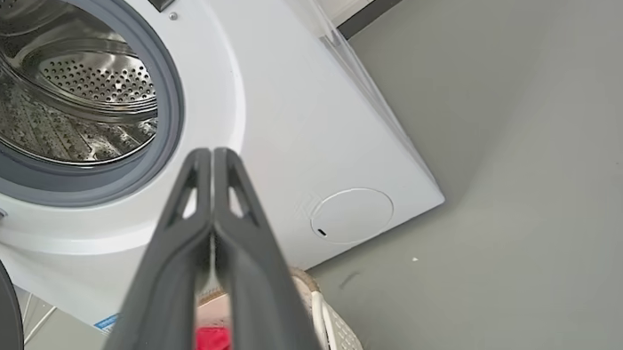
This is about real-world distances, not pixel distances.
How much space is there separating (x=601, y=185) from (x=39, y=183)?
719 mm

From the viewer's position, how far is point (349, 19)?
3.522 feet

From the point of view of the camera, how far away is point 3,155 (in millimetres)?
552

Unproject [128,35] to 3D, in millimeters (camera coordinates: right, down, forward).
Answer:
(-193, -150, 433)

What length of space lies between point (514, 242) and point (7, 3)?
902mm

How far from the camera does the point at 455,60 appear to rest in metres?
0.864

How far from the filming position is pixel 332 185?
608 mm

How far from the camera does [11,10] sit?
708mm

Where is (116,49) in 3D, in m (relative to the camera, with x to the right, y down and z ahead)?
(-0.377, -0.248, 0.795)

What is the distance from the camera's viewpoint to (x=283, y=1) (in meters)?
0.428

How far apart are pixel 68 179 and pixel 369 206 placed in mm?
432

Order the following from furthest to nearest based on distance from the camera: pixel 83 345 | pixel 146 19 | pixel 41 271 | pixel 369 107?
pixel 83 345, pixel 41 271, pixel 369 107, pixel 146 19

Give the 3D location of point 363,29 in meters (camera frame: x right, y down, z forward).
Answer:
(0.125, -0.356, 1.104)

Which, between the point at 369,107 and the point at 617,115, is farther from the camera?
the point at 617,115

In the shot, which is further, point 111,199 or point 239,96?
point 111,199

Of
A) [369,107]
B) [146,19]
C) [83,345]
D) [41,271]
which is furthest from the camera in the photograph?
[83,345]

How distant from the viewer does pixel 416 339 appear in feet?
2.006

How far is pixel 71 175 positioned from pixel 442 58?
697 millimetres

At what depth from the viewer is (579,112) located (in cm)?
67.1

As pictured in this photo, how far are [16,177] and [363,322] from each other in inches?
20.85

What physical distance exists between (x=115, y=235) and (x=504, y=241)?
0.525m

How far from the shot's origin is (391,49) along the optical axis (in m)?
0.993

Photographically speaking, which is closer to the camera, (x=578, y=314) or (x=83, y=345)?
(x=578, y=314)
